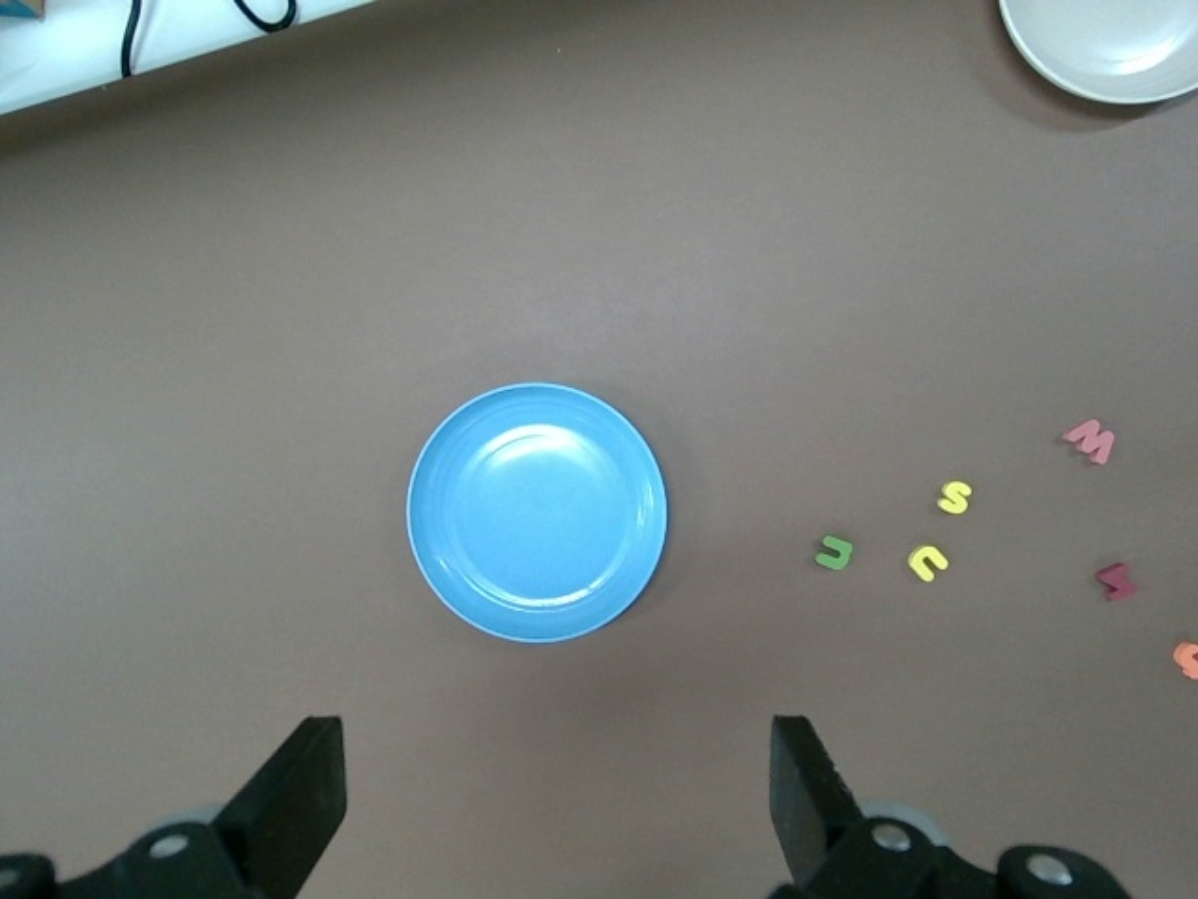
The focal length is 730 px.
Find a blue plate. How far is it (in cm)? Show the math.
Pixel: (534, 491)
Edges: (537, 384), (537, 641)
Span in pixels = 641 - 384 = 257 px
True span: about 19.6 cm
Depth = focal length * true span / span in pixels = 730 * 19.6 / 257 = 55.7 cm
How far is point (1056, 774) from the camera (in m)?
0.565
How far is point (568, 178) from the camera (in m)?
0.561
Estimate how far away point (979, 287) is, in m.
0.550
